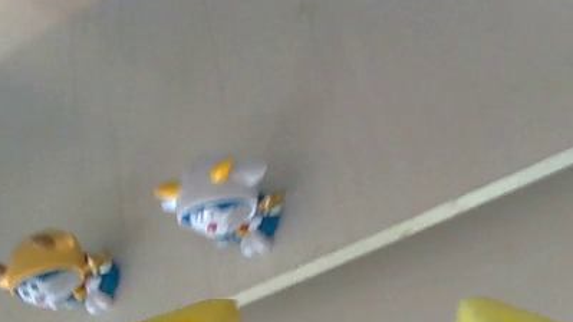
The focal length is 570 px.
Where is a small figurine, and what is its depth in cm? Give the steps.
Pixel: (50, 273)
Endpoints: (11, 262), (118, 280)
Apparent size = sqrt((118 - 11)^2 + (280 - 262)^2) = 109 px
Real size: about 4.3 cm
Distance = focal length * real size / apparent size = 570 * 4.3 / 109 = 22.5 cm
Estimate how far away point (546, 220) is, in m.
0.241
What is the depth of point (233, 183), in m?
0.191
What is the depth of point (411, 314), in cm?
25.0
